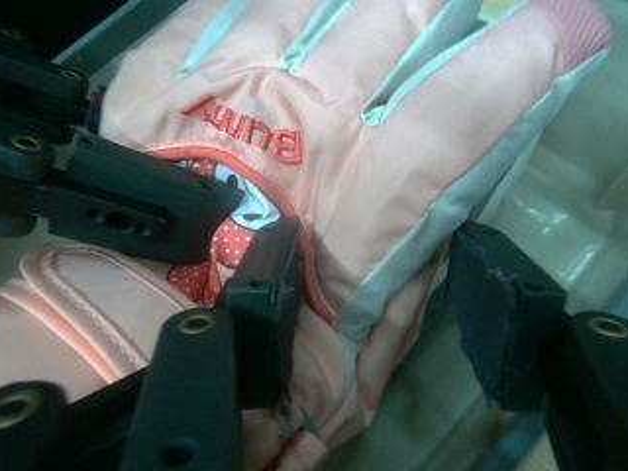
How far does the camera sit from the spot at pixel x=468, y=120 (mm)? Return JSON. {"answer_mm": 82}
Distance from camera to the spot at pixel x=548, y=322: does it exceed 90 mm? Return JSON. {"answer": false}
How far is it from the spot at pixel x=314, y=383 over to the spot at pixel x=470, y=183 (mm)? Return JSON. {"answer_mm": 53}
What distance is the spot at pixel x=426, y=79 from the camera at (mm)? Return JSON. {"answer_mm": 87}
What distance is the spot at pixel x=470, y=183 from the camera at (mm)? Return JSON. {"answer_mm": 86}
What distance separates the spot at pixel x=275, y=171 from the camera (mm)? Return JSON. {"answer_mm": 97}
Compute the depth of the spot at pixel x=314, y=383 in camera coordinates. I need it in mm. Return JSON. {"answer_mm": 92}
